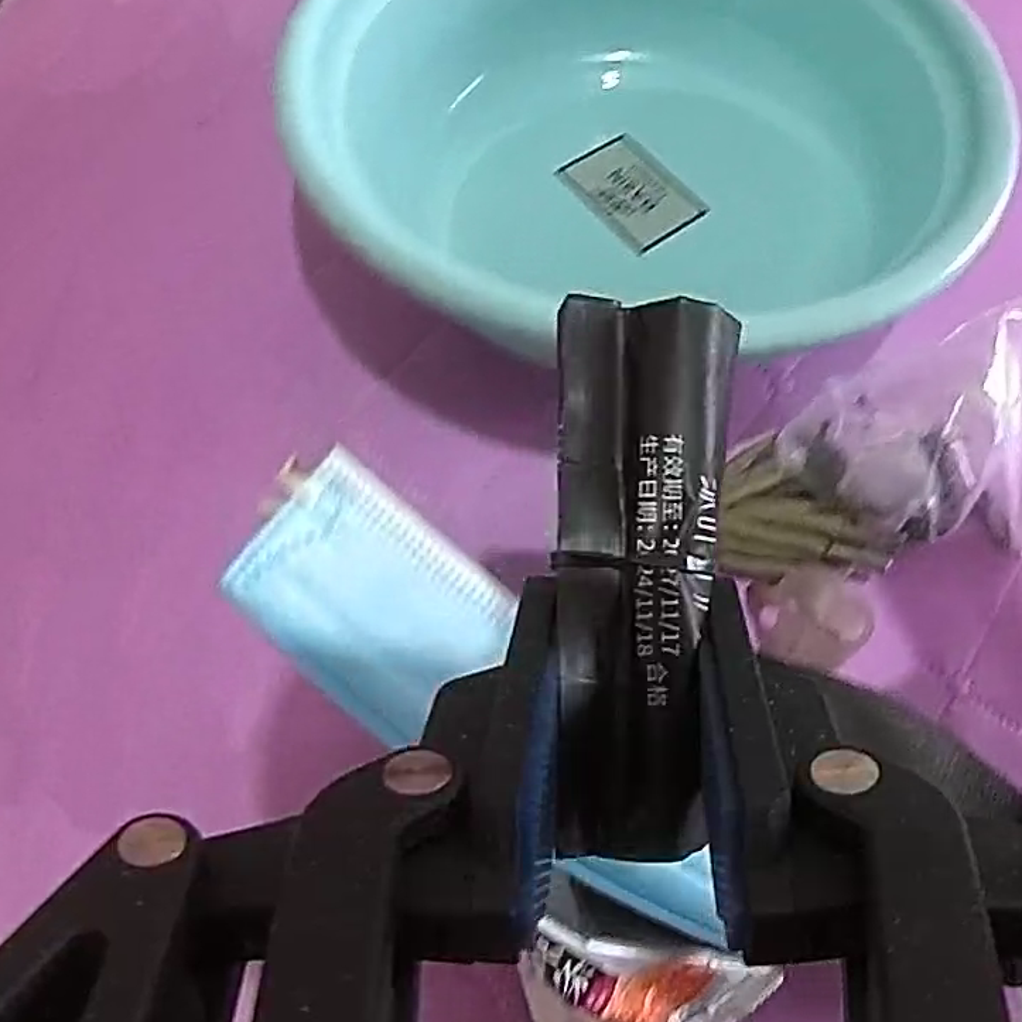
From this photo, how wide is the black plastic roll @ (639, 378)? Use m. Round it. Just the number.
0.02

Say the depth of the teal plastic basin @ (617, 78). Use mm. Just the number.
405

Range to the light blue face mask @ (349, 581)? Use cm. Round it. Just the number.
20

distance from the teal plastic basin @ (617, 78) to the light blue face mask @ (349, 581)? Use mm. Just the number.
291

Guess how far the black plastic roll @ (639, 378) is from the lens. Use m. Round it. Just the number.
0.12

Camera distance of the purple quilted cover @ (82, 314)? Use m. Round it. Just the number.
0.32

